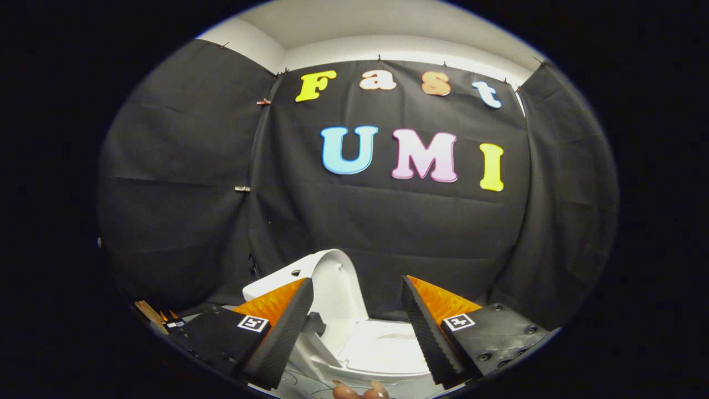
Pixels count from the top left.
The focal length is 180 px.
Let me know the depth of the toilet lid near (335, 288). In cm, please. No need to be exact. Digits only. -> 46
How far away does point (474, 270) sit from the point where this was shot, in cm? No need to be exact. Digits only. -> 80
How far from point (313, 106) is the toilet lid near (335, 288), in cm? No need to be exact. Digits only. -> 122
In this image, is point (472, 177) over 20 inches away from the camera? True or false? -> True
